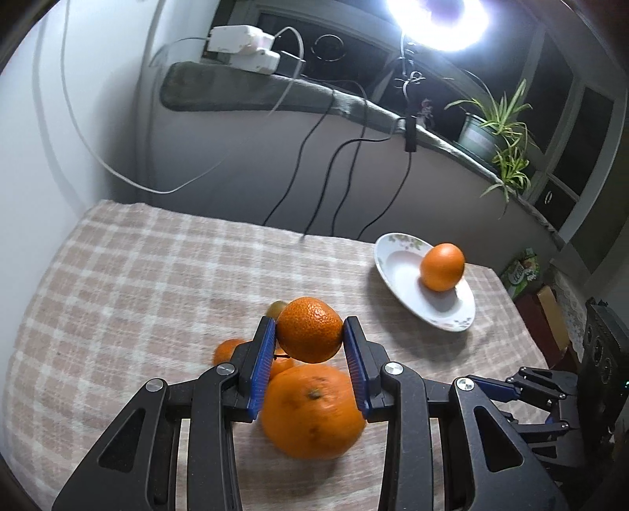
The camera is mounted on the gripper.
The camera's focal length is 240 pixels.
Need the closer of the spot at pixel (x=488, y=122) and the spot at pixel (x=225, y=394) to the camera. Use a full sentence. In this photo, of the spot at pixel (x=488, y=122) and the spot at pixel (x=225, y=394), the one closer to the camera is the spot at pixel (x=225, y=394).
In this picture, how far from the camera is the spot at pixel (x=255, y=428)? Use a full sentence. Seen from the camera, the spot at pixel (x=255, y=428) lies at a depth of 146 mm.
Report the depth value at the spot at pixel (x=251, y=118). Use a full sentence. The spot at pixel (x=251, y=118) is at a depth of 338 mm.
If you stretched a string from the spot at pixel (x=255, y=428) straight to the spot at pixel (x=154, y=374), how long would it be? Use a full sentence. The segment joining the spot at pixel (x=255, y=428) and the spot at pixel (x=154, y=374) has a length of 90 mm.
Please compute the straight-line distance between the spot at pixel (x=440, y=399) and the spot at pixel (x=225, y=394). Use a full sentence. Measured point to point, the spot at pixel (x=440, y=399) and the spot at pixel (x=225, y=394) are 74 mm apart.
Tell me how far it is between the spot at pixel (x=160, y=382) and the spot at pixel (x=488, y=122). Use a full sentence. The spot at pixel (x=488, y=122) lies at a distance from the spot at pixel (x=160, y=382) of about 676 mm.
